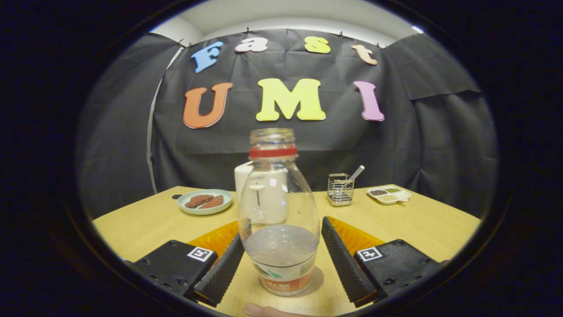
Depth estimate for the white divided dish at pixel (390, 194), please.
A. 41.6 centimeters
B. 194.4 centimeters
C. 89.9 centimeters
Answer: A.
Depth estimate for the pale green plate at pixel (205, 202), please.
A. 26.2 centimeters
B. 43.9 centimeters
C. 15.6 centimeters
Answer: B.
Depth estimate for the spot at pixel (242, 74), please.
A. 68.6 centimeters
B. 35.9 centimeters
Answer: A.
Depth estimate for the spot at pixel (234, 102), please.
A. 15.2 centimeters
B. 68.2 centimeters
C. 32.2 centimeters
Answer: B.
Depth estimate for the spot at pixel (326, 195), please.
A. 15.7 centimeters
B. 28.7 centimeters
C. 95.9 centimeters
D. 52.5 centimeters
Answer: D.
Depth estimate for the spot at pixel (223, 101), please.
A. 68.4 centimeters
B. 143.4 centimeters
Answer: A.
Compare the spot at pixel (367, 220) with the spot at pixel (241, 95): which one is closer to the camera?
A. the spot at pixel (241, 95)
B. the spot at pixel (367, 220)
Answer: B.
